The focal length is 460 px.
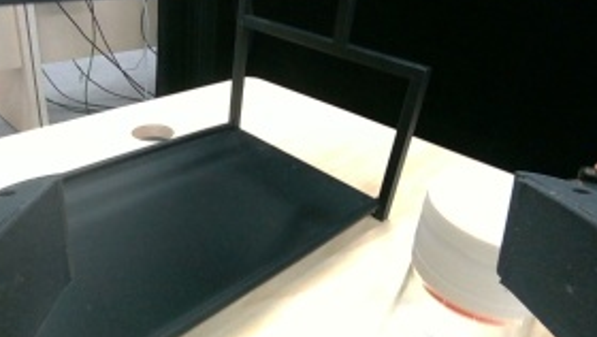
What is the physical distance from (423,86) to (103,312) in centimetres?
27.3

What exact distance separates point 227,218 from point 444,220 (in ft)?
0.75

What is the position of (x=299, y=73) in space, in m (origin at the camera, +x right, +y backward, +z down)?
(0.000, -1.136, -0.232)

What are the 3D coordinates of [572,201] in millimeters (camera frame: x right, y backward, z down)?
(49, -89, 6)

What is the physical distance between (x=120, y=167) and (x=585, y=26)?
0.71 m

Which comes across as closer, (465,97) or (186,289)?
(186,289)

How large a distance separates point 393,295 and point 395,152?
11.3 cm

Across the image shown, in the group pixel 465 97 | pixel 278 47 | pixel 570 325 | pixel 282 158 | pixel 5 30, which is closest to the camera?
pixel 570 325

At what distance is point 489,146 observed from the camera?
2.888ft

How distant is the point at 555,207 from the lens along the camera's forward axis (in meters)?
0.09

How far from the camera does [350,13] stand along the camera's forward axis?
1.226ft

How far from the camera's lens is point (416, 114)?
36.9 cm

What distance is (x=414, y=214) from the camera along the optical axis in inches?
17.42

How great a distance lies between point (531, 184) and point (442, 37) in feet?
2.79

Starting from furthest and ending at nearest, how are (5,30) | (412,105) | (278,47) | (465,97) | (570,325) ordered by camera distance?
(5,30), (278,47), (465,97), (412,105), (570,325)

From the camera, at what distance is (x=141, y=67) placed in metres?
1.96

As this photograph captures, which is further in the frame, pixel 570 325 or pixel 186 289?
pixel 186 289

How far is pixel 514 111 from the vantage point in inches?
32.85

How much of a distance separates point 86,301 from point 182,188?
0.482ft

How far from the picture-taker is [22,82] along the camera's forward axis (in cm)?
160.2

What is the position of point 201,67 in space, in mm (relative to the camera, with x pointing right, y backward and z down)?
(-300, -1395, -312)

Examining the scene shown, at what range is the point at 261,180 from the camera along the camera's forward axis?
441 millimetres

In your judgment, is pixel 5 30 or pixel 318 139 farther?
pixel 5 30
